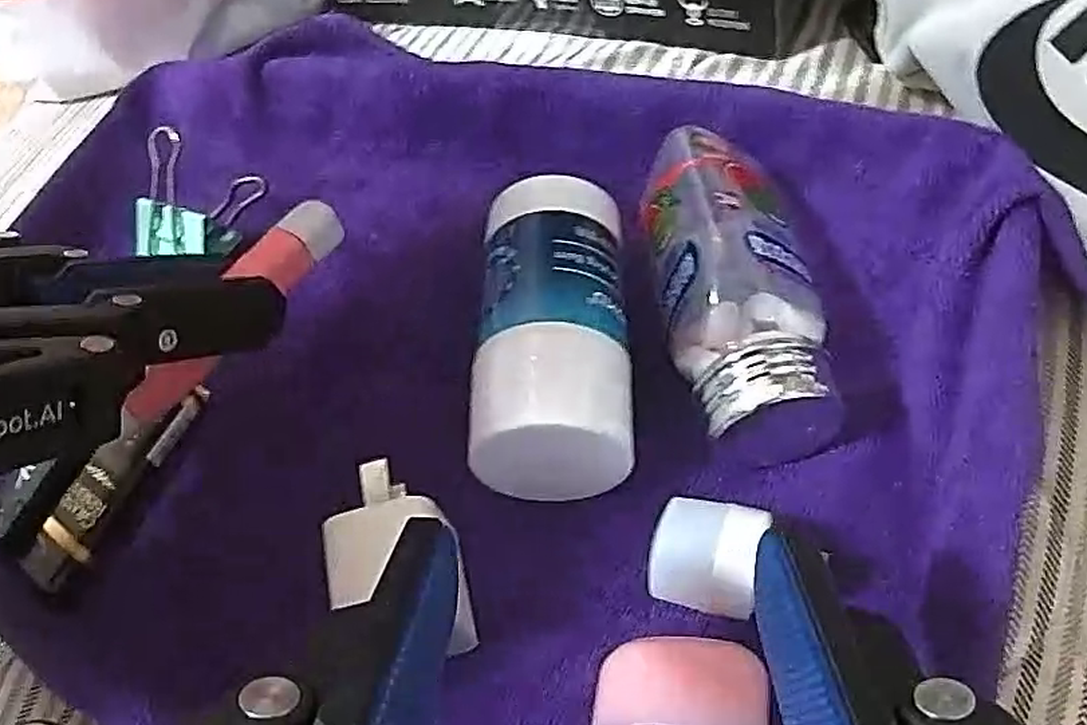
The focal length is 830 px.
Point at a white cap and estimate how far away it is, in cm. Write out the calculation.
Pixel: (704, 554)
Edge pixels: (695, 610), (718, 502)
Size in the image = sqrt((718 - 695)**2 + (610 - 502)**2) = 110 px
Actual size ~ 2.2 cm
Distance = focal length * actual size / size in the image = 830 * 2.2 / 110 = 16.6 cm
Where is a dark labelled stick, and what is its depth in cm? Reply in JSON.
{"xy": [94, 492], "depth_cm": 19.8}
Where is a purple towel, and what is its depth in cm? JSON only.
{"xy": [897, 212], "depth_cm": 20.3}
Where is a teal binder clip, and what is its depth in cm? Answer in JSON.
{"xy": [174, 223], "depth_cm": 24.7}
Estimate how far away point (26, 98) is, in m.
0.389
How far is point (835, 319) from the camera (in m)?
0.202
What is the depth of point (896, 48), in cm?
24.3
